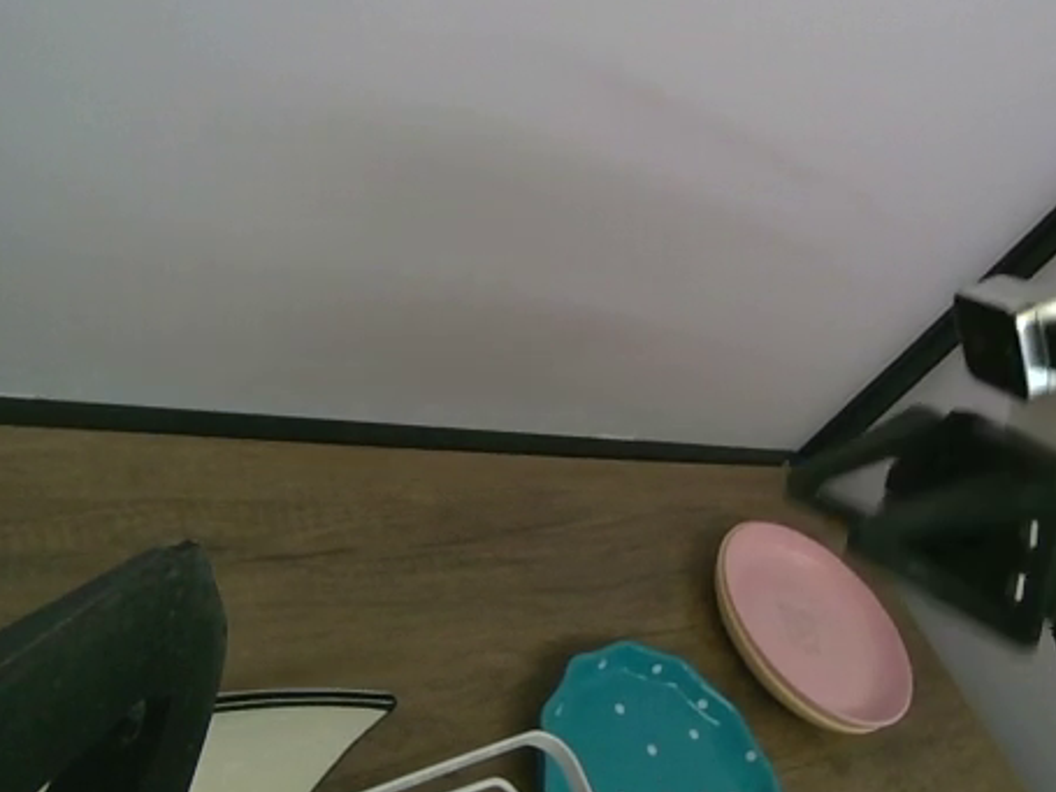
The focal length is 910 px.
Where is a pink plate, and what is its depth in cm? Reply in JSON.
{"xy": [806, 614], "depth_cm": 82.3}
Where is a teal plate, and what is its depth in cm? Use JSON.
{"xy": [657, 742], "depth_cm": 61.3}
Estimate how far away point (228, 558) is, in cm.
53.4
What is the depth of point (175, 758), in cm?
8.6
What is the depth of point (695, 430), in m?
0.967
